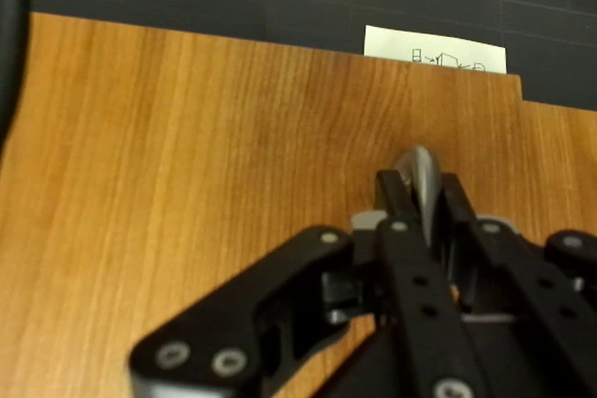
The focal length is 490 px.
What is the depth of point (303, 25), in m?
0.594
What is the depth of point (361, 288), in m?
0.121
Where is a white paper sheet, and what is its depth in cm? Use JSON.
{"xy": [388, 43], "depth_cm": 60.1}
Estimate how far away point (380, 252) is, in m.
0.117
